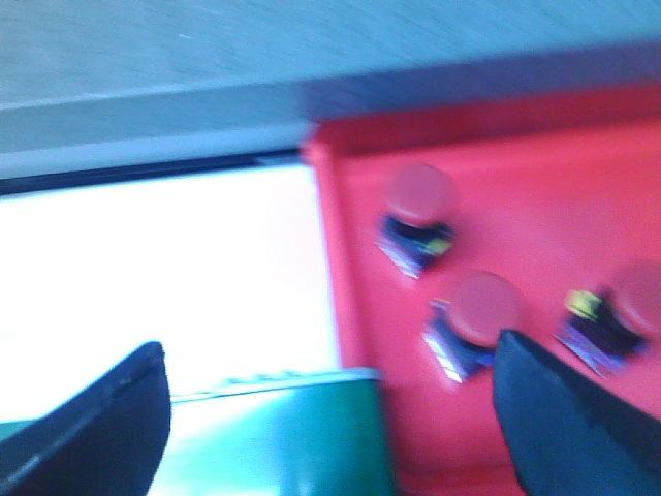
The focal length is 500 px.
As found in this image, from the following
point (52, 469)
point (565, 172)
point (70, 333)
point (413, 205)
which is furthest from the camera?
point (565, 172)

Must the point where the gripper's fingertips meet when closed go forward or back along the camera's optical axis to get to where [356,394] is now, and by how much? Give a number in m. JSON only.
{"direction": "forward", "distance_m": 0.126}

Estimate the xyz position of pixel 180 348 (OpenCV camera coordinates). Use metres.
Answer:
(-0.100, 0.072, 0.329)

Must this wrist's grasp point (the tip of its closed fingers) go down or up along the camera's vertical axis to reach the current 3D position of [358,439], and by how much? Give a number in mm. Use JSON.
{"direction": "down", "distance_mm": 62}

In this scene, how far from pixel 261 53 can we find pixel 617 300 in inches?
9.47

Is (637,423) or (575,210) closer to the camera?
(637,423)

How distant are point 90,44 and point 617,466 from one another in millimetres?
350

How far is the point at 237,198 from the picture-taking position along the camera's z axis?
377 millimetres

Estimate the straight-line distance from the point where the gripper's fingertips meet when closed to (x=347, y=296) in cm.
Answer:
18.8

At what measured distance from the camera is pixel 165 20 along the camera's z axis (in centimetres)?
32.8

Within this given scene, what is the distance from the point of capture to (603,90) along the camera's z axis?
1.108ft

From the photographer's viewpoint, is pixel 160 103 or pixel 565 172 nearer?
pixel 160 103

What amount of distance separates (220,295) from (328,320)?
0.250 ft

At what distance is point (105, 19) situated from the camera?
1.084 feet

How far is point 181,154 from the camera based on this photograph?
0.375 metres

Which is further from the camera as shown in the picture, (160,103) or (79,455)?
(160,103)

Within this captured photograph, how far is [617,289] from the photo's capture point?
25.0cm

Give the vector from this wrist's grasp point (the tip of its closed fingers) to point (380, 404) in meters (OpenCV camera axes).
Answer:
(0.022, 0.048, 0.126)

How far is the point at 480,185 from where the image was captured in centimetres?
37.0

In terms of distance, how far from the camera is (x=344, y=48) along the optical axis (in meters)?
0.311

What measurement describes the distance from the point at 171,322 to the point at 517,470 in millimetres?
272

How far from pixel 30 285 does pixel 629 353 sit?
14.90 inches

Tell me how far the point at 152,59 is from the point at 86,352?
19.1cm

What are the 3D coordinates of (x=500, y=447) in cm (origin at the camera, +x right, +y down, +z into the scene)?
(9.5, 12.0, 29.1)

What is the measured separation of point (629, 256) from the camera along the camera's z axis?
0.339m

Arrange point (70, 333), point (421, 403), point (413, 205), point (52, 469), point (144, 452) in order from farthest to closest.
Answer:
point (70, 333)
point (421, 403)
point (413, 205)
point (144, 452)
point (52, 469)

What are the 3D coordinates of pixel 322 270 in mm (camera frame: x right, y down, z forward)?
(-8, 23, 349)
